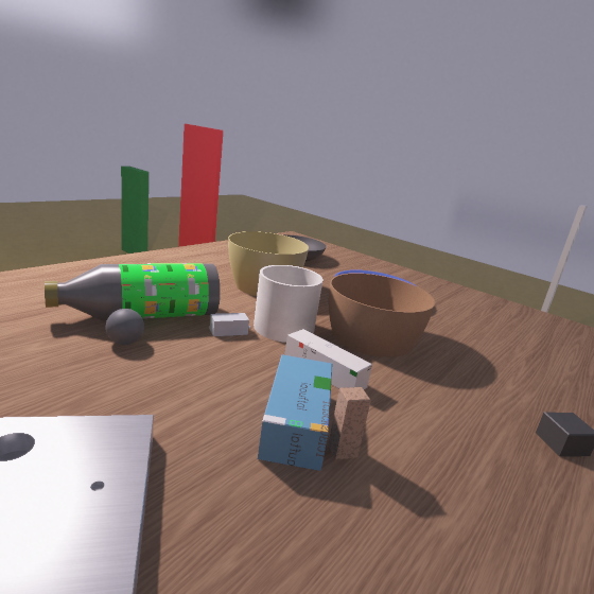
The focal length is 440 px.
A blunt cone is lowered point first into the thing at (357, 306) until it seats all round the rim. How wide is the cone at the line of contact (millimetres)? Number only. 133
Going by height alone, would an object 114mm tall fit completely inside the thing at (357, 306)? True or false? False.
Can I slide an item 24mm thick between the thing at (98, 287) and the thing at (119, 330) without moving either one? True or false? False.
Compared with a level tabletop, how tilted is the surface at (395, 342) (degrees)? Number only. 75
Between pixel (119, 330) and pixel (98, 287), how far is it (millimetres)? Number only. 66
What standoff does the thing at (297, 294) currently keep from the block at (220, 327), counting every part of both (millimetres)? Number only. 14
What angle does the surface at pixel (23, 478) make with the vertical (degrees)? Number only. 90
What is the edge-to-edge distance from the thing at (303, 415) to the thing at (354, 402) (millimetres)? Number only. 4
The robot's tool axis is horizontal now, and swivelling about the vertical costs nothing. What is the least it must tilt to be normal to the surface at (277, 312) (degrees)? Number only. 0
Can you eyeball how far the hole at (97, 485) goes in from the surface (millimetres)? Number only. 3
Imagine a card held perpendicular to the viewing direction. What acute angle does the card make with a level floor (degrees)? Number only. 69
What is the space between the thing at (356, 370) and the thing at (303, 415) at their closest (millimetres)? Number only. 21
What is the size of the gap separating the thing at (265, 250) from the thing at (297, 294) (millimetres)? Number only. 21
